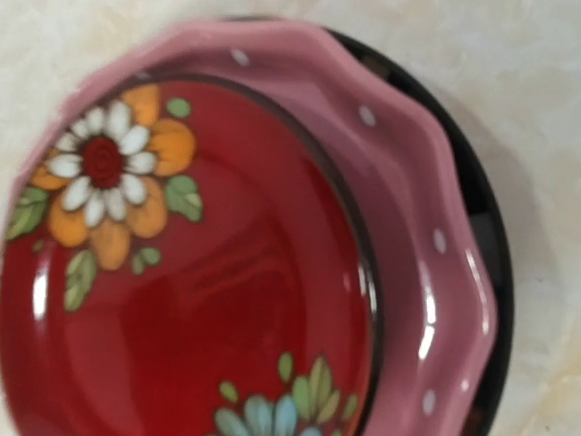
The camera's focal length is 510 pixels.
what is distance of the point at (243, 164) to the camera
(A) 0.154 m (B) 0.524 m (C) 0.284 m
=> A
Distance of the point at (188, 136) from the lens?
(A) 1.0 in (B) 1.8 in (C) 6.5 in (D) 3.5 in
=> C
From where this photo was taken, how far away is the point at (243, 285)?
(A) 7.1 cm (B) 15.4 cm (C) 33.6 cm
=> B
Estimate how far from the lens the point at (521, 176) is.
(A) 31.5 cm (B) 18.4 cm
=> B
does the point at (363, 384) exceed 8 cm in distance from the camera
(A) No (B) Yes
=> B
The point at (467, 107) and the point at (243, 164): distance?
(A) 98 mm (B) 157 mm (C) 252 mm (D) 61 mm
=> A
